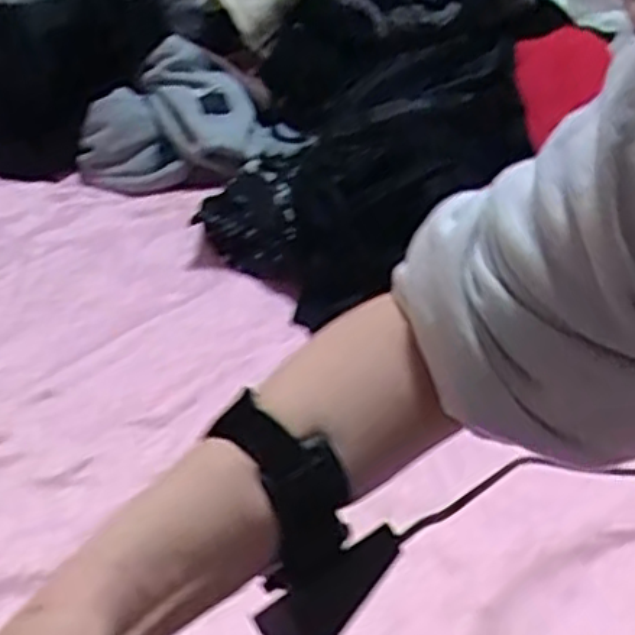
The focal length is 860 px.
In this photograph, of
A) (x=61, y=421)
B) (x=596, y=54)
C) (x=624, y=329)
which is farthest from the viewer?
(x=596, y=54)

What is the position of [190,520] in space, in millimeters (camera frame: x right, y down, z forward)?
(-48, 77, 327)

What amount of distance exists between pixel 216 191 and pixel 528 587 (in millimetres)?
573

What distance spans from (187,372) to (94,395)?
0.084m

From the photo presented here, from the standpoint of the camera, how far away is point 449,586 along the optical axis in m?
0.595

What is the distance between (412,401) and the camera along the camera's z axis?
0.385m

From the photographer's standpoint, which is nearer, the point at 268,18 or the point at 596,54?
the point at 596,54

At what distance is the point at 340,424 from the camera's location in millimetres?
369

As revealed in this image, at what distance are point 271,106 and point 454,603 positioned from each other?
2.248 ft

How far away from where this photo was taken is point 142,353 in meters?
0.801

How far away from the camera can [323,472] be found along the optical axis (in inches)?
14.18

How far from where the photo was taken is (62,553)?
2.094ft

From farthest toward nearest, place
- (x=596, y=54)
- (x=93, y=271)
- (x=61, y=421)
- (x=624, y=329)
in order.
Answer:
(x=596, y=54)
(x=93, y=271)
(x=61, y=421)
(x=624, y=329)

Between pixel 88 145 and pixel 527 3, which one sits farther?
pixel 527 3

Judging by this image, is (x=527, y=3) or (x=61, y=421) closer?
(x=61, y=421)

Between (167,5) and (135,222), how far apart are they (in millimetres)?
390

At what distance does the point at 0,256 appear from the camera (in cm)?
93.4

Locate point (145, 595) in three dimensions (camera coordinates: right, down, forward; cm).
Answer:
(-6.2, 10.1, 31.3)

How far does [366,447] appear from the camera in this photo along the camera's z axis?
37.8cm

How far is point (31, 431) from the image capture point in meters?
0.720

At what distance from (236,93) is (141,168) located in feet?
0.504

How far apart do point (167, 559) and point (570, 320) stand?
0.179 meters

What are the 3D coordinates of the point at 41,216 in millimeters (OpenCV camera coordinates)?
(-323, -118, 993)
